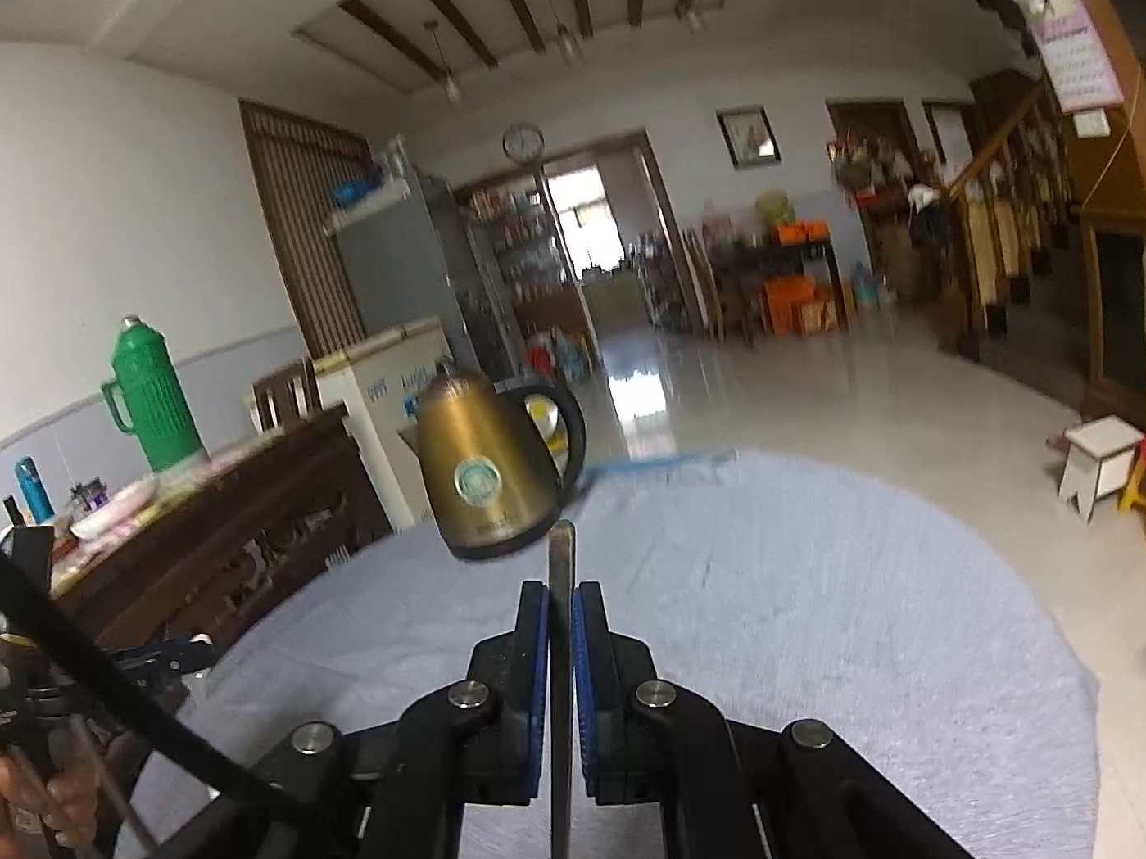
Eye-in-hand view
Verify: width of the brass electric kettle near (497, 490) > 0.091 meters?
yes
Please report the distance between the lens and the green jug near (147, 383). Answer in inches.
I'd say 27 inches.
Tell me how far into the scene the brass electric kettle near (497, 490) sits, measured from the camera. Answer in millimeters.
It's 560 millimeters away.
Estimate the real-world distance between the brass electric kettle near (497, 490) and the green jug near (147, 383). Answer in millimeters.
718 millimeters
